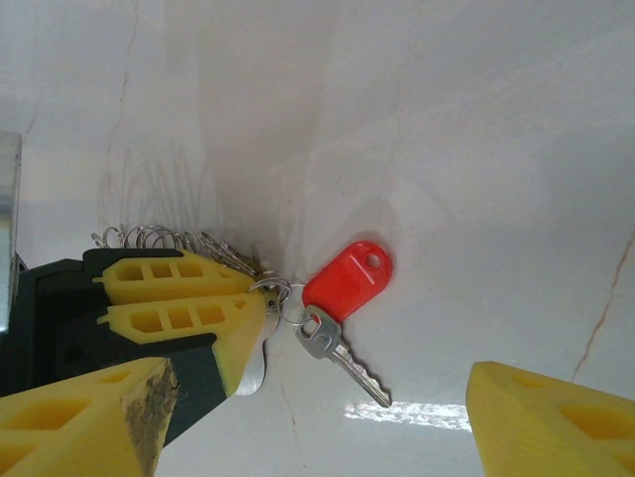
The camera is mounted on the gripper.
The spot at 417,316 has a depth from the camera of 150 mm.
The estimated depth of the keys at pixel 347,281 from the camera is 160 mm.
The depth of the spot at 308,261 is 175 mm.
Looking through the camera, the spot at 401,45 is about 139 mm away.
In terms of distance to the camera, between the spot at 169,436 and the spot at 132,433 the larger belongs to the spot at 169,436.
The depth of the spot at 446,371 is 147 mm.
Relative to the camera, the spot at 219,319 sits at a depth of 151 mm.
